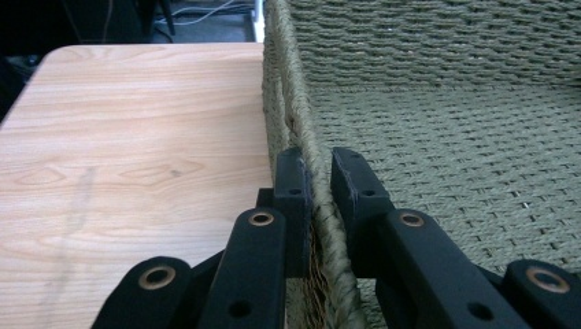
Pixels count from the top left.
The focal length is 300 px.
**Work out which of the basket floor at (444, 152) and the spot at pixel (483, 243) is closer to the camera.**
the spot at pixel (483, 243)

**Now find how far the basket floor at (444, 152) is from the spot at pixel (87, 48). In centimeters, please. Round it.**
39 cm

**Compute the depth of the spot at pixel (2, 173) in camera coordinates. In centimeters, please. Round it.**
22 cm

